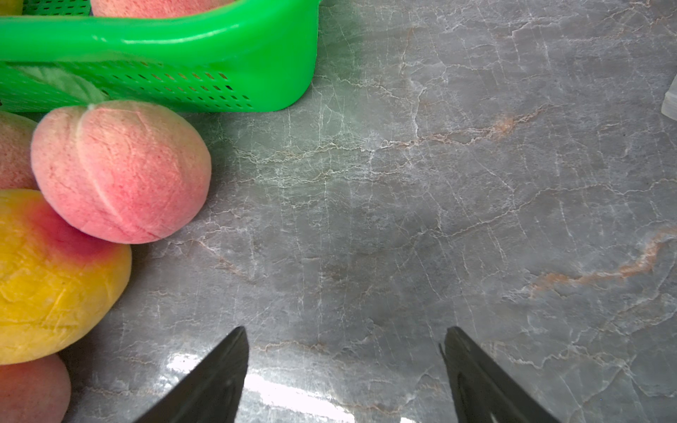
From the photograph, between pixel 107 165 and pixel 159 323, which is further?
pixel 159 323

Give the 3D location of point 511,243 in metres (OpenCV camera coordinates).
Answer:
(0.109, 0.022, 0.154)

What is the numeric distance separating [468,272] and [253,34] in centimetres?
16.2

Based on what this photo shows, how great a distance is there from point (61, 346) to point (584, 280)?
29.4 cm

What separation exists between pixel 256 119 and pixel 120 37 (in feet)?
0.326

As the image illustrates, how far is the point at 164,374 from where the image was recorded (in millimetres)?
149

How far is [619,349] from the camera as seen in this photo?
138 mm

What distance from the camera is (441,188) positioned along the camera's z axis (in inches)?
6.44

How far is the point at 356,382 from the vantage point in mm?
142

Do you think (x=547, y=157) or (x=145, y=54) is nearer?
(x=145, y=54)

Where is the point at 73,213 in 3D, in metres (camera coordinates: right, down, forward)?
(-0.125, 0.003, 0.111)

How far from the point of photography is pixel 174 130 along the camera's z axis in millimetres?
127

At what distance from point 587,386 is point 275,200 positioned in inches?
8.43

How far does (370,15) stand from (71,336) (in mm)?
274

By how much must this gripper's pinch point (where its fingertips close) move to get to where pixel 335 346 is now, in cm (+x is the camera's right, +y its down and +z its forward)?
(-0.5, 3.0, 5.2)

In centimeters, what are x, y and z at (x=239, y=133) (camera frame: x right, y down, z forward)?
(-7.8, -5.2, 18.0)

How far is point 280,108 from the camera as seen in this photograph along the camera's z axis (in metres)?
0.176

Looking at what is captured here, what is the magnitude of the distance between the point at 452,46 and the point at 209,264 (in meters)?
0.235

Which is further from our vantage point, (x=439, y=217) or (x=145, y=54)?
(x=439, y=217)

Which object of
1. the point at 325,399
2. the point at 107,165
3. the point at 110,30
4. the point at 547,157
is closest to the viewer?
the point at 110,30

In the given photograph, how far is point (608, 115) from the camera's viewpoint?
0.550 ft

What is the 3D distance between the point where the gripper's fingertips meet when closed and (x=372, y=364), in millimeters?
64

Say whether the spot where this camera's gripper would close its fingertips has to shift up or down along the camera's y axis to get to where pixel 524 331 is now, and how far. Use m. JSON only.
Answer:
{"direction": "down", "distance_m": 0.019}

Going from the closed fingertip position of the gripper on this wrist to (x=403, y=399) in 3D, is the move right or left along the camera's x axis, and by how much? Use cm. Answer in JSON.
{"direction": "right", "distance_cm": 3.5}

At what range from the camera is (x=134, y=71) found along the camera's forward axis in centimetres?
12.6

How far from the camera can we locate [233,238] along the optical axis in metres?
0.164

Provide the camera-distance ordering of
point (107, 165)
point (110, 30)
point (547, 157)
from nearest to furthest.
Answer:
1. point (110, 30)
2. point (107, 165)
3. point (547, 157)
